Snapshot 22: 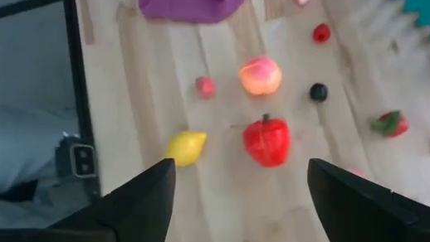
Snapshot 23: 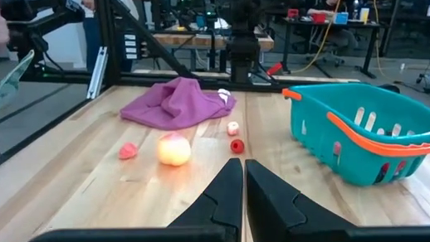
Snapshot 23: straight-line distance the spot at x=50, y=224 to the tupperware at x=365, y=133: 38.1 cm
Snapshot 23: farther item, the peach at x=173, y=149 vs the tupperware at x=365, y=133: The peach
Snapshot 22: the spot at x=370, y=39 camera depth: 37.0 cm
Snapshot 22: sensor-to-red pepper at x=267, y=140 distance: 31.9 cm
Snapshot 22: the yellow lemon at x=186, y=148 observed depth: 34.3 cm
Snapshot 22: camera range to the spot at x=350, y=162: 34.5 cm
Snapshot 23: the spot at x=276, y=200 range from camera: 7.0 cm
